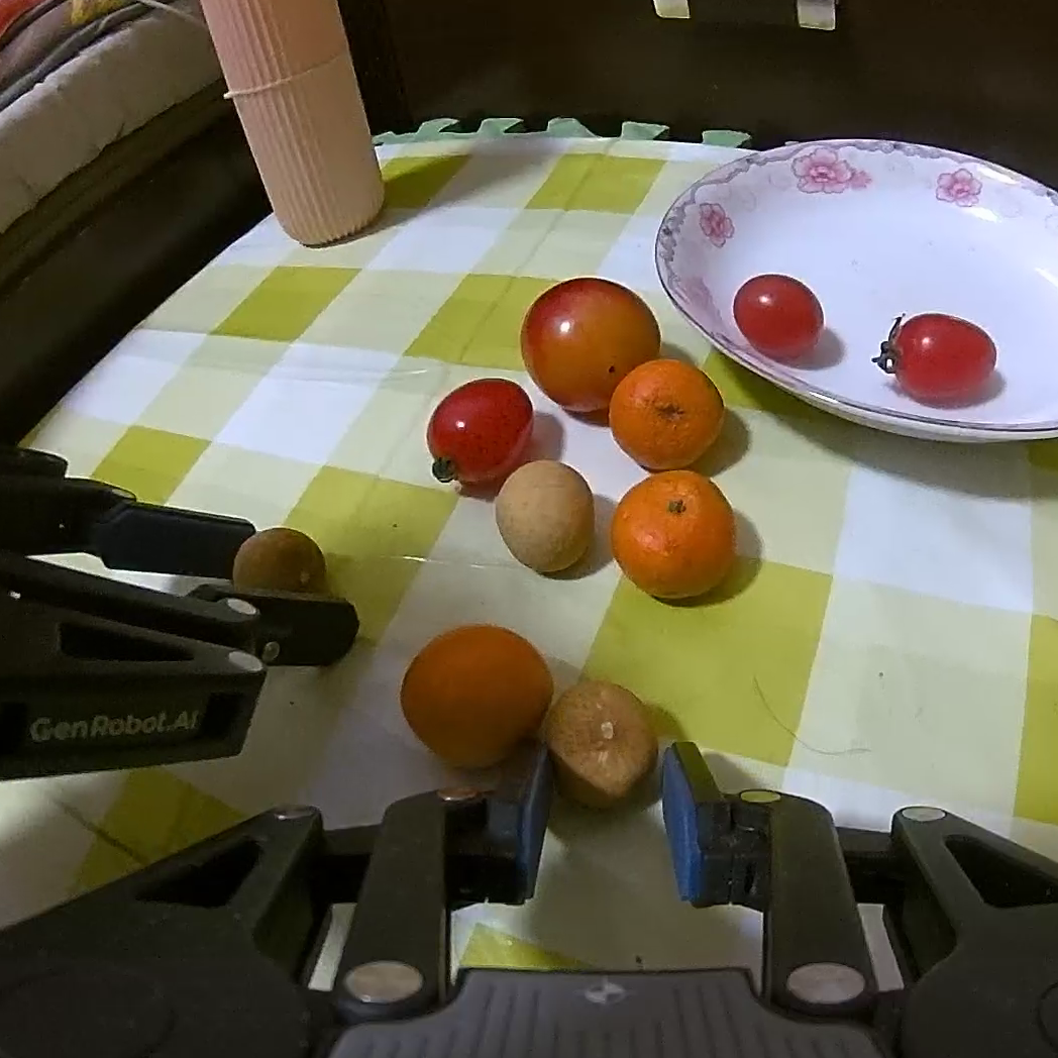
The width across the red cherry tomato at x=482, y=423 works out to 3.1 cm.
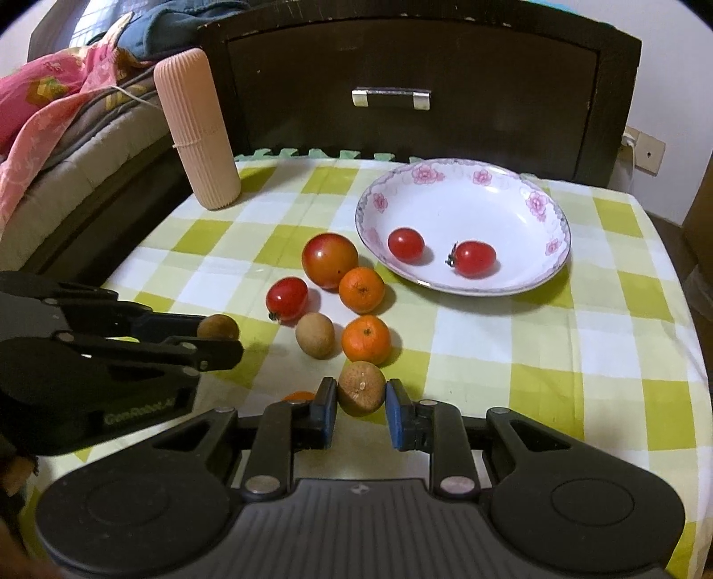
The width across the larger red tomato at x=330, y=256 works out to 4.1 cm.
